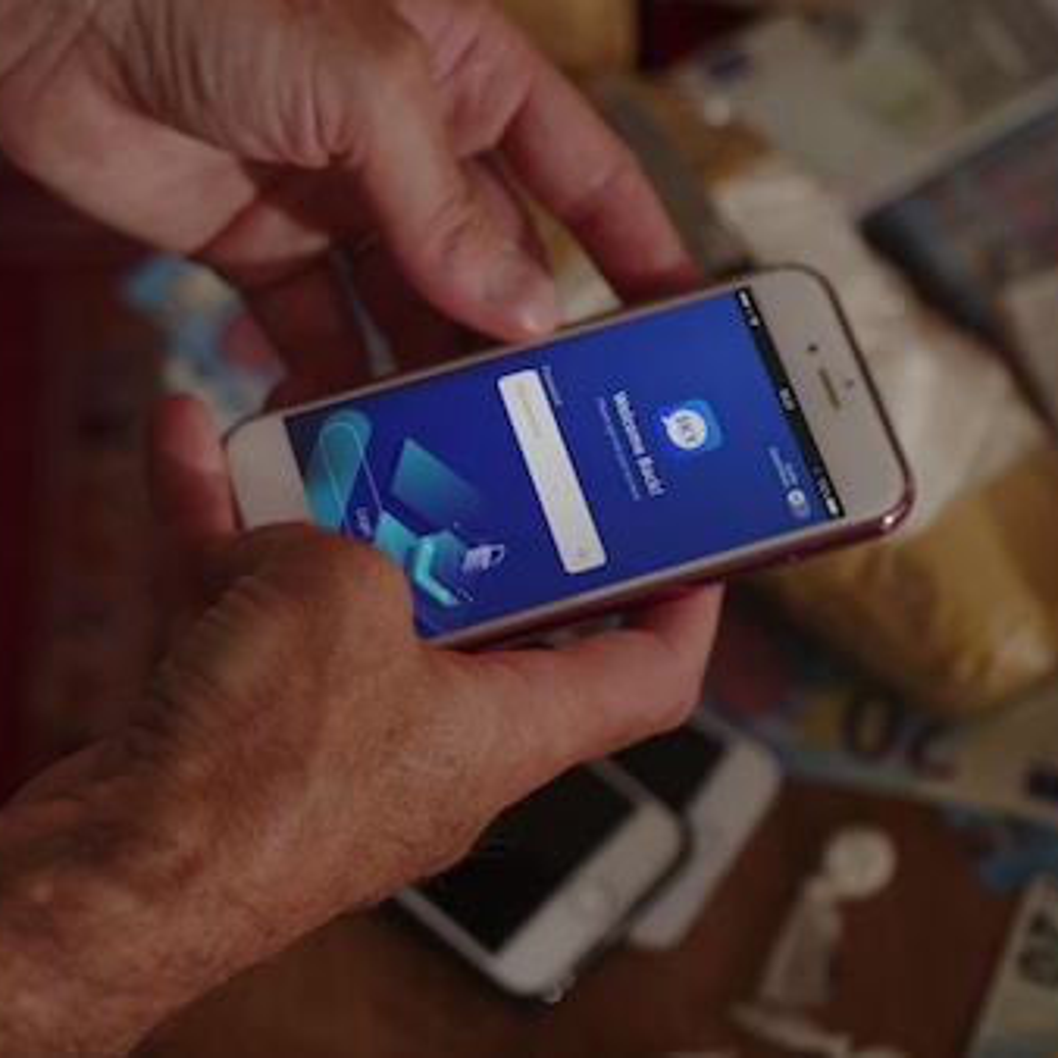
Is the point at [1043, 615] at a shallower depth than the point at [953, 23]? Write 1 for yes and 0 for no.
1
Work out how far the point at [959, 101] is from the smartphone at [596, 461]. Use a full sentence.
The distance of the point at [959, 101] from the smartphone at [596, 461] is about 0.215 m.
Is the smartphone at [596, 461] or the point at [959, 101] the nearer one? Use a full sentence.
Of the smartphone at [596, 461] and the point at [959, 101], nearest the camera position is the smartphone at [596, 461].
